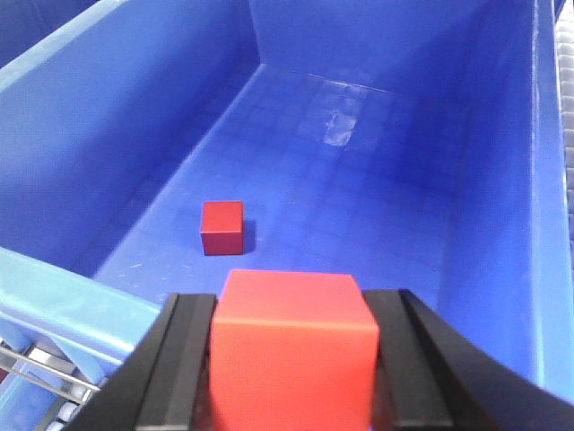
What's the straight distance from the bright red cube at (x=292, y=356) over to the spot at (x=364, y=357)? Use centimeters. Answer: About 1.5 cm apart.
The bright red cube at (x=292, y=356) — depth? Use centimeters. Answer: 9.0 cm.
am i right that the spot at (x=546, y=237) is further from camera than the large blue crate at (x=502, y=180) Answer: No.
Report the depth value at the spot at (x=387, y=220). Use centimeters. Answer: About 43.5 cm from the camera.
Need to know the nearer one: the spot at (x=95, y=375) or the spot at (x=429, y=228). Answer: The spot at (x=95, y=375).
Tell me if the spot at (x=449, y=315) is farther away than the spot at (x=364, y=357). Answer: Yes.
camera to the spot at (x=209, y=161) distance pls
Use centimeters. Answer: 48.1 cm or so.
